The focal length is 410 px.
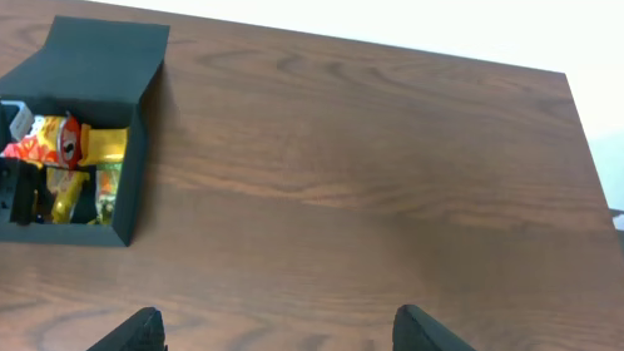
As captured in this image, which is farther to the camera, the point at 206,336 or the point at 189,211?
the point at 189,211

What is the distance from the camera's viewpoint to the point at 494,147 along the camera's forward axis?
2.347ft

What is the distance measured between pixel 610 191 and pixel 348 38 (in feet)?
2.951

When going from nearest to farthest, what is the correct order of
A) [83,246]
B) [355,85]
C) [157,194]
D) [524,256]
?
1. [83,246]
2. [157,194]
3. [524,256]
4. [355,85]

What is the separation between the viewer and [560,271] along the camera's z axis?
24.57 inches

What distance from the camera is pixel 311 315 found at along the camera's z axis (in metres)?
0.524

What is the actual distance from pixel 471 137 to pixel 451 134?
3.5 cm

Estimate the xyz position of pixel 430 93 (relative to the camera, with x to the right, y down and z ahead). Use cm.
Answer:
(20.8, -14.5, 74.9)

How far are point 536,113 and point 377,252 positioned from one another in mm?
424

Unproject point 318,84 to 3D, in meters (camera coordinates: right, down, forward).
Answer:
(0.010, -0.157, 0.713)

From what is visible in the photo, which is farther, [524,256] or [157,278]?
[524,256]

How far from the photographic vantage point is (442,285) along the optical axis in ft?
1.900

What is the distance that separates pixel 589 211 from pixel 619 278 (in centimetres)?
10.9

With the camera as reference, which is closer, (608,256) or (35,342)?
(35,342)

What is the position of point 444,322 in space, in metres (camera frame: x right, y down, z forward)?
(0.175, 0.197, 0.554)

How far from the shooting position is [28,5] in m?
0.682

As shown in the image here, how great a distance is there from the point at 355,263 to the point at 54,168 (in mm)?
428

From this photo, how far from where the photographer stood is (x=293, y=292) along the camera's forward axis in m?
0.534

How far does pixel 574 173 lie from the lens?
2.360 feet

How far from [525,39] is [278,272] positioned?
24.28 inches

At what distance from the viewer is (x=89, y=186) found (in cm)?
54.1

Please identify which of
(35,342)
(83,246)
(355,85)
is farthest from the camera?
(355,85)

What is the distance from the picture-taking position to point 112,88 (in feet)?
1.823
